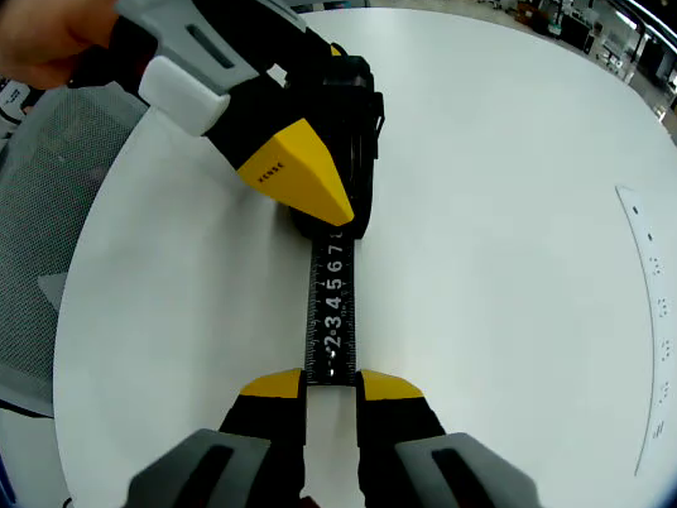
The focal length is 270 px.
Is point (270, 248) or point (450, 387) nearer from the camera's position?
point (450, 387)

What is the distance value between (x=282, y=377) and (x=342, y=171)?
0.300 ft

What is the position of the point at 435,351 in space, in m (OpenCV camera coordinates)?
(0.050, 0.052, 0.127)

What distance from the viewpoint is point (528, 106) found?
0.650 feet

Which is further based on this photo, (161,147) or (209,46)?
(161,147)

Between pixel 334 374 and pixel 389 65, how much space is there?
11.55 inches

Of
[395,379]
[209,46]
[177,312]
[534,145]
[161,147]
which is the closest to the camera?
[209,46]

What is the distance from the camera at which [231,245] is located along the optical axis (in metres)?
0.163

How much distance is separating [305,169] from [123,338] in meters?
0.182

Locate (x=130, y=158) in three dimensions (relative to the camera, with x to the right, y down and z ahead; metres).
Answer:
(-0.239, -0.107, 0.224)

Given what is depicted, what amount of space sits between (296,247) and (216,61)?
111 millimetres

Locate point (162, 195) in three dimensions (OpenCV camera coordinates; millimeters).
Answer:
(-152, -49, 190)

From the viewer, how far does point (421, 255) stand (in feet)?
0.486

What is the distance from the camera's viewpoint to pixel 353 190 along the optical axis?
4.85 inches

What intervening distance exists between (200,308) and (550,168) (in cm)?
28.6

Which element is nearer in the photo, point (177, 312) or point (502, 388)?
point (502, 388)

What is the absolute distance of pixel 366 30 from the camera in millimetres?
286

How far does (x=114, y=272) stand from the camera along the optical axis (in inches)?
6.51

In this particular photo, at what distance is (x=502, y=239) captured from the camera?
0.482ft

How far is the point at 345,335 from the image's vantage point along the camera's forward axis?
118mm

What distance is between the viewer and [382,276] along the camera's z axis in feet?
0.479

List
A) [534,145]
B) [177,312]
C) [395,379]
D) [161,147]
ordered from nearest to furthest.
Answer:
[395,379] < [177,312] < [534,145] < [161,147]

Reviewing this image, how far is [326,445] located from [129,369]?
0.474ft
